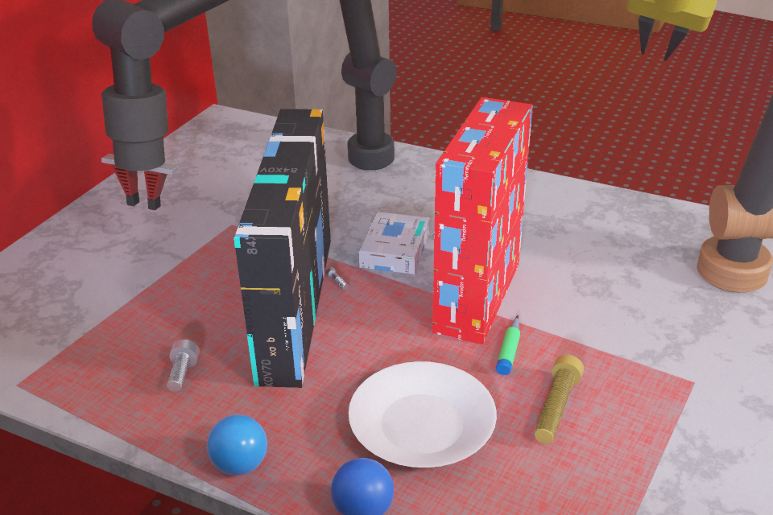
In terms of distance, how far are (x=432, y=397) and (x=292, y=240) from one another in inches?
8.82

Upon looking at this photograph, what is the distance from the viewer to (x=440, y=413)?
0.910 meters

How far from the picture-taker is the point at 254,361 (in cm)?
93.1

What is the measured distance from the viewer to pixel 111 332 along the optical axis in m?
1.030

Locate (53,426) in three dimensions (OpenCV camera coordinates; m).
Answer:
(-0.341, 0.174, 0.908)

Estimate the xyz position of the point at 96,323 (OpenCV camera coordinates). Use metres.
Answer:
(-0.342, 0.077, 1.046)

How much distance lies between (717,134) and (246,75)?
1536mm

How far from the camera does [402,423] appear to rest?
2.947 feet

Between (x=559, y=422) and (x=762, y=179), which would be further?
(x=762, y=179)

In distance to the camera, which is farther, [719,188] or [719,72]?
[719,72]

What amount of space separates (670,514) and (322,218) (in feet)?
1.711

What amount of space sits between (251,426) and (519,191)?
0.417 m

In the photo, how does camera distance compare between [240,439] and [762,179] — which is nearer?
[240,439]

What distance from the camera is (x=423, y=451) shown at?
86.7 cm

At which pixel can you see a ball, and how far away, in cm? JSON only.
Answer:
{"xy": [362, 488], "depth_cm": 77.1}

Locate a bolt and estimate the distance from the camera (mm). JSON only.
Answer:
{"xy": [181, 362], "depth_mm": 953}

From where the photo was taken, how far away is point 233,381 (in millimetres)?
960

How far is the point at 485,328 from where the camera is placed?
39.36 inches

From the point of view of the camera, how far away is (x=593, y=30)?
3568mm
